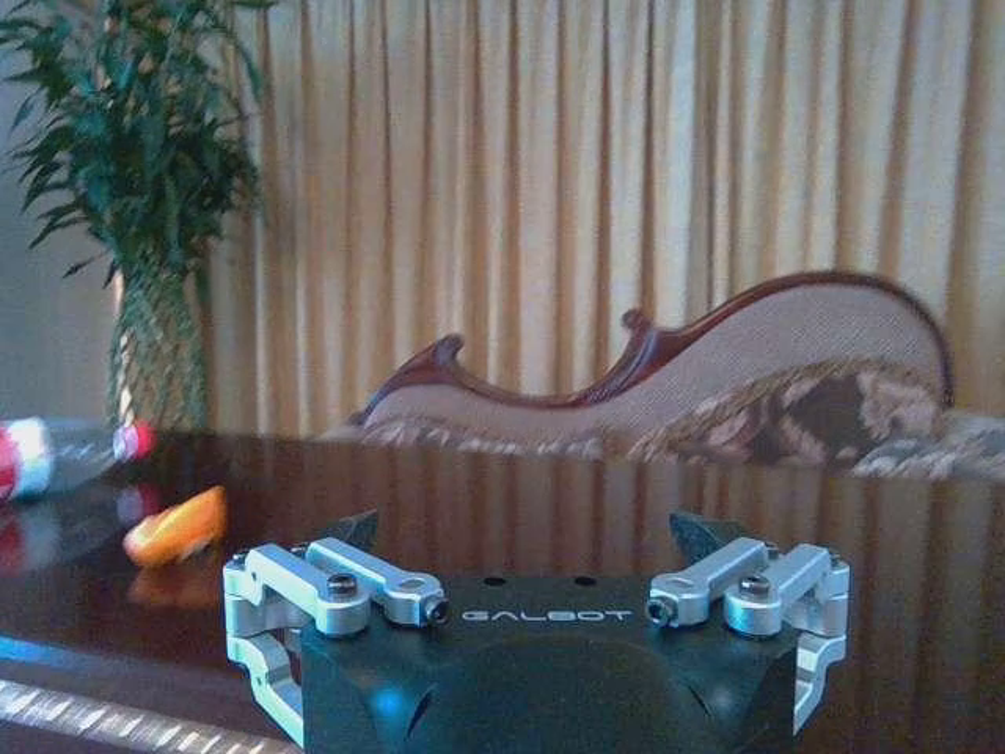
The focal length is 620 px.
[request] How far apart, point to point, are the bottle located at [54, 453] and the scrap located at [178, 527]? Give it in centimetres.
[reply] Roughly 21.0 cm.
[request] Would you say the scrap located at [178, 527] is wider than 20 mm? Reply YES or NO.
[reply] YES
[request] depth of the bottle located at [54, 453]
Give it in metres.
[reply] 0.498 m or so.
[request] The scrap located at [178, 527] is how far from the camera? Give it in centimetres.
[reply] Roughly 37.4 cm.
